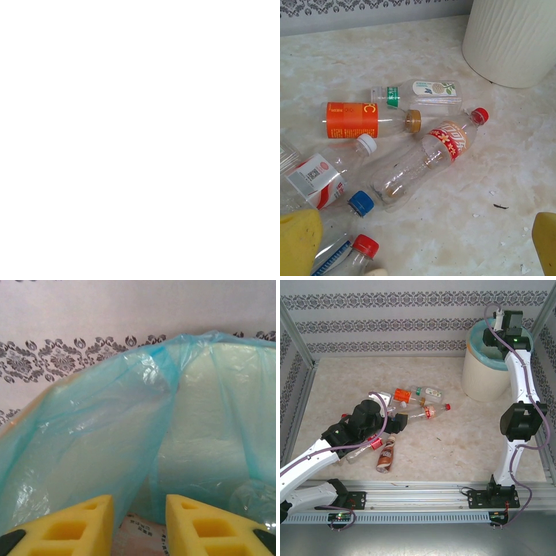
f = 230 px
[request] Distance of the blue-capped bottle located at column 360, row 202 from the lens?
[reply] Roughly 29.7 centimeters.
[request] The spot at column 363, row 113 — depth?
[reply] Roughly 35.1 centimeters from the viewpoint.
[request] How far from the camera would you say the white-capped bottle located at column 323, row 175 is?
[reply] Its depth is about 28.7 centimeters.
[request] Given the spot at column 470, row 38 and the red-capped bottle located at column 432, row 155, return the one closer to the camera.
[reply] It looks like the red-capped bottle located at column 432, row 155 is nearer.
